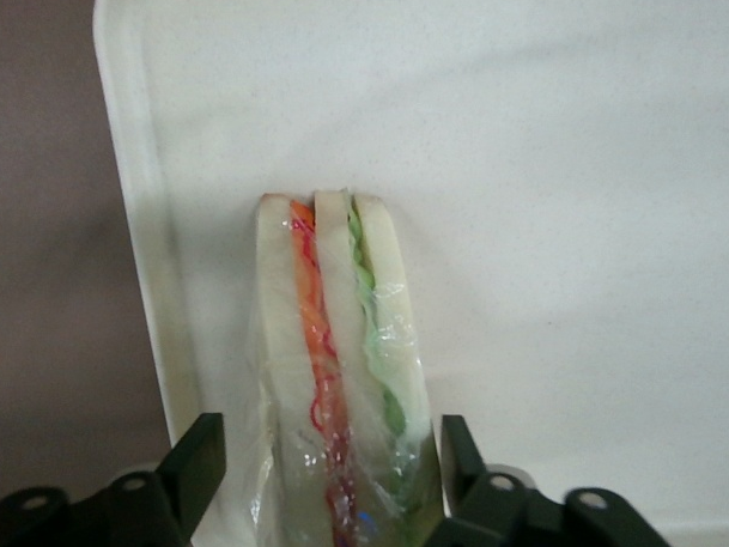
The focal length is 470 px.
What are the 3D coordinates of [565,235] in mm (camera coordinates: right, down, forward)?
(81, -15, 185)

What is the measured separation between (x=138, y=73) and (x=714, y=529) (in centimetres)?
32.9

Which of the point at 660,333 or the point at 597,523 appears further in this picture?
the point at 660,333

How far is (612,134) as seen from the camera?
17.5 cm

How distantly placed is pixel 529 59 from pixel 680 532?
23.8cm

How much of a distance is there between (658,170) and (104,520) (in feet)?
0.69

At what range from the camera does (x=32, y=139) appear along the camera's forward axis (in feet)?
0.56

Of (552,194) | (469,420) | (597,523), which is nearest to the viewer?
(597,523)

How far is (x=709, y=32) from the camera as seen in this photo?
0.17m

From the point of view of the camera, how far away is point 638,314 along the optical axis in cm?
19.6

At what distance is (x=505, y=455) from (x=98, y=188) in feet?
0.68

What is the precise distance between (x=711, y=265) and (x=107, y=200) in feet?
0.80

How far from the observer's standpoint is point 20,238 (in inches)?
7.09

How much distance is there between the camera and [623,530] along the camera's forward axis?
0.295 ft

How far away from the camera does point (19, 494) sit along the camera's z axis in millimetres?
105

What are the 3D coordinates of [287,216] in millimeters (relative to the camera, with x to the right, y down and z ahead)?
(-28, -21, 172)

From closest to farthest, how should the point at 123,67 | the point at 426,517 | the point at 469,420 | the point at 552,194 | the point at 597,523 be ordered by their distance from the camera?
the point at 597,523 < the point at 426,517 < the point at 123,67 < the point at 552,194 < the point at 469,420

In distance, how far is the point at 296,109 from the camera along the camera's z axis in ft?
0.55

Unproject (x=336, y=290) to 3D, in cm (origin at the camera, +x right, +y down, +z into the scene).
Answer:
(-0.9, 0.6, 15.7)

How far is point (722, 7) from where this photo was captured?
6.47 inches

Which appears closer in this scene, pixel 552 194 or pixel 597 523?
pixel 597 523

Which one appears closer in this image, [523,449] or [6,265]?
[6,265]

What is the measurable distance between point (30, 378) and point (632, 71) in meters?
0.27
